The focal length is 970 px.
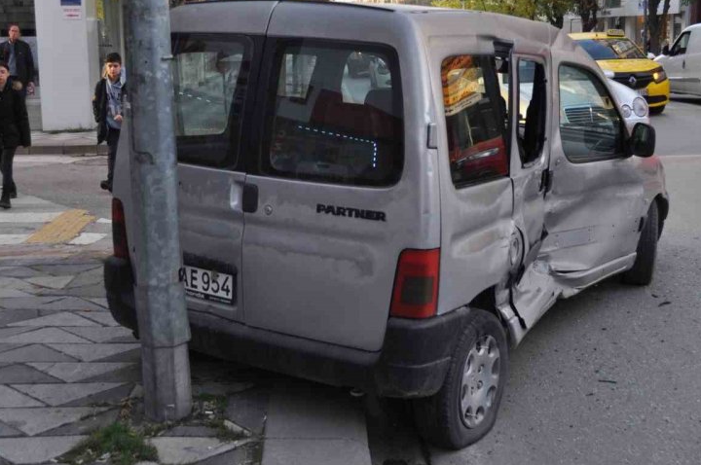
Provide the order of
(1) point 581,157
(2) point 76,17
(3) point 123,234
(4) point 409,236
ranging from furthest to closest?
(2) point 76,17, (1) point 581,157, (3) point 123,234, (4) point 409,236

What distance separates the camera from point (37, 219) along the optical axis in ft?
32.8

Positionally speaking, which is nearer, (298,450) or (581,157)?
(298,450)

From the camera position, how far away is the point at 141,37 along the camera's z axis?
396 centimetres

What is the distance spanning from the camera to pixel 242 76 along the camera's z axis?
431cm

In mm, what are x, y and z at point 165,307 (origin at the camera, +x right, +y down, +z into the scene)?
(-785, 319, 4152)

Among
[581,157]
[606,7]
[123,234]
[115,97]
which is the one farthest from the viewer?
[606,7]

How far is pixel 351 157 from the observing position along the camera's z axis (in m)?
4.08

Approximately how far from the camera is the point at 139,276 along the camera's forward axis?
4.16 meters

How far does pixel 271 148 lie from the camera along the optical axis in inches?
167

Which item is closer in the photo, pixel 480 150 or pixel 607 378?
pixel 480 150

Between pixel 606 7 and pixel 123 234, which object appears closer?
pixel 123 234

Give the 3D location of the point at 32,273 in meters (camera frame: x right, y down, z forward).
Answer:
(-2.31, 0.30, 7.14)

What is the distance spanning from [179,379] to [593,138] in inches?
125

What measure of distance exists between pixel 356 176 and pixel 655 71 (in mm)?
17783

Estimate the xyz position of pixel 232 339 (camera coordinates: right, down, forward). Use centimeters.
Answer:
(-53, 48, 441)

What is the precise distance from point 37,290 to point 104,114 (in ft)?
15.9

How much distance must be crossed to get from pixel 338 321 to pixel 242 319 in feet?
1.67

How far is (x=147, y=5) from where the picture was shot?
12.9 ft

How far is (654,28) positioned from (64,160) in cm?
2911

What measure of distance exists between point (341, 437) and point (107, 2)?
1682 cm

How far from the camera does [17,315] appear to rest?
234 inches

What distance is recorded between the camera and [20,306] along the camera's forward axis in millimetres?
6153
